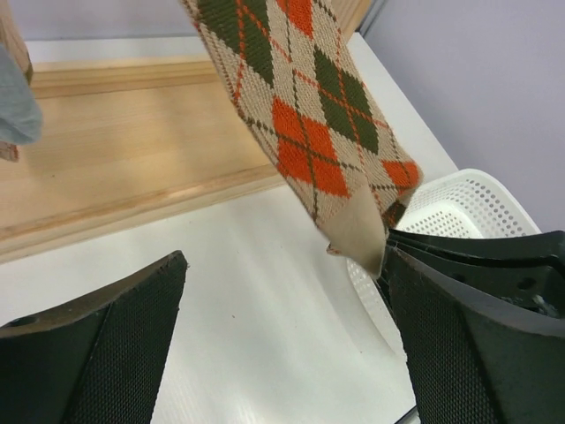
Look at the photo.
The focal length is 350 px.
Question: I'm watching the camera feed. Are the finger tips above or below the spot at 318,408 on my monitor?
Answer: above

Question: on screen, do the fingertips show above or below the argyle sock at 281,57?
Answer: below

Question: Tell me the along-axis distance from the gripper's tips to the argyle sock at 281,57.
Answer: 56 millimeters

